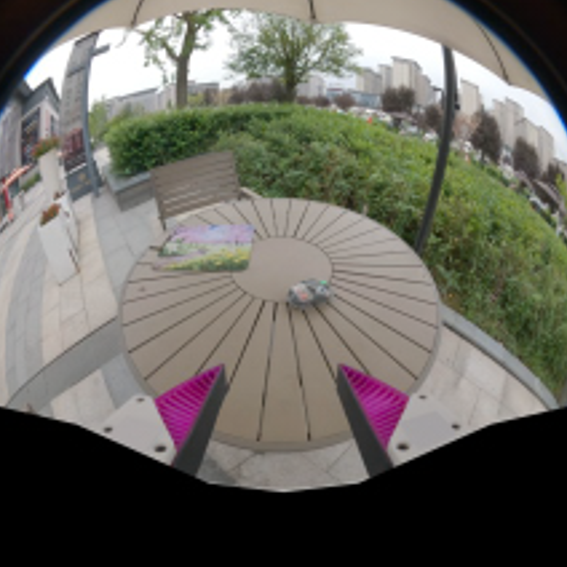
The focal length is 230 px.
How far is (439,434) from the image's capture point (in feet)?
0.20

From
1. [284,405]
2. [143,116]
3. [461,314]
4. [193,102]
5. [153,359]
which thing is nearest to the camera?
[284,405]

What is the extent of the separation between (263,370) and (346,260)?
0.37 meters

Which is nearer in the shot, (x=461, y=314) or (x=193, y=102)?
(x=461, y=314)

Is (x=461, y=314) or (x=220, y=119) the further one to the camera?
(x=220, y=119)

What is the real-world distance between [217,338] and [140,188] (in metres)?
3.17

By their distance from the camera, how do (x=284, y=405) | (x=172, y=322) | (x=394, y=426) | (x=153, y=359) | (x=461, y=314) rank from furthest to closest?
(x=461, y=314) → (x=172, y=322) → (x=153, y=359) → (x=284, y=405) → (x=394, y=426)

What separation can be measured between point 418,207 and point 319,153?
116.1cm

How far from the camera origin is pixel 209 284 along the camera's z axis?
1.724 feet

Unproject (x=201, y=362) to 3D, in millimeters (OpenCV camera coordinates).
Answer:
(-145, 141, 383)

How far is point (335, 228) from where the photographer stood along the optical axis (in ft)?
2.39

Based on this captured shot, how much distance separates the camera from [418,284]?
546 mm

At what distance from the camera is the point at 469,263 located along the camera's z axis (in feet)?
4.66

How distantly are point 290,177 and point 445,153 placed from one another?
1885 mm

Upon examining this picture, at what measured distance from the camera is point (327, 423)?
31.1cm

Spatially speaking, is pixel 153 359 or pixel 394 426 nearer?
pixel 394 426

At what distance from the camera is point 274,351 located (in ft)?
1.34

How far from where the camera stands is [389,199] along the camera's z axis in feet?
5.52

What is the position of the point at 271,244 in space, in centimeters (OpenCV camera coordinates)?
(-3.3, -10.8, 64.6)

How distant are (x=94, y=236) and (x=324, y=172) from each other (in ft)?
9.17

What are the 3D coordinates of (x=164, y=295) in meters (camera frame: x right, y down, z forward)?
(-0.274, 0.028, 0.491)

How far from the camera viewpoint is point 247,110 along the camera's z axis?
3195 mm

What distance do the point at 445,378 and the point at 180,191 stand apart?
1.95 metres
